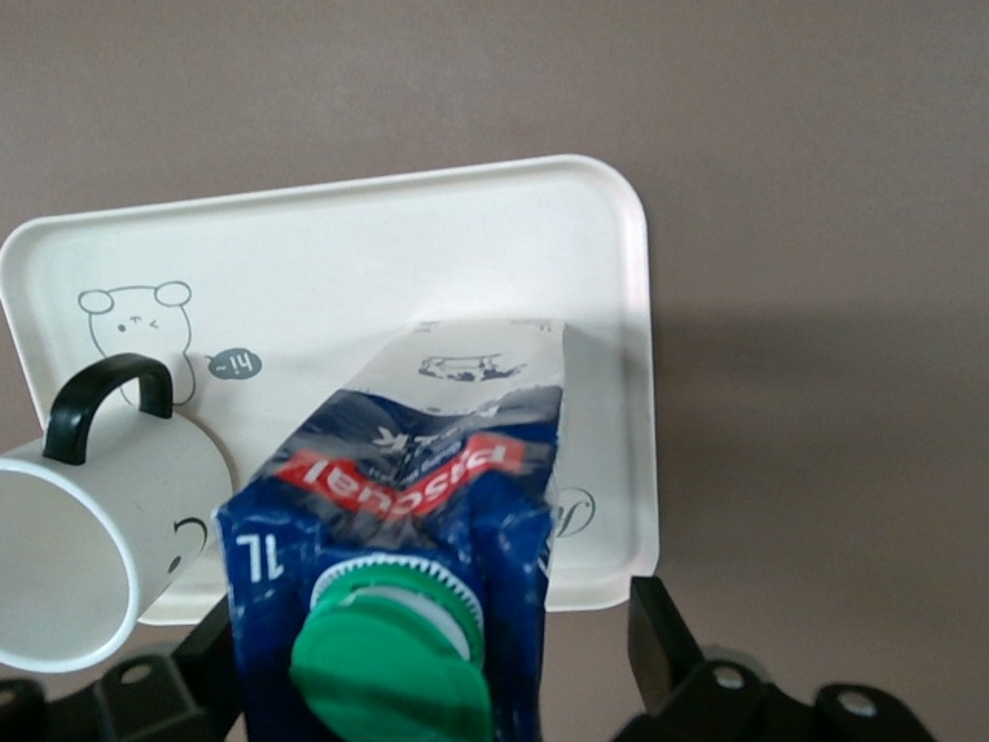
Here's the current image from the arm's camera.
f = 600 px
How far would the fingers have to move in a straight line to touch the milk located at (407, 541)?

About 70 mm.

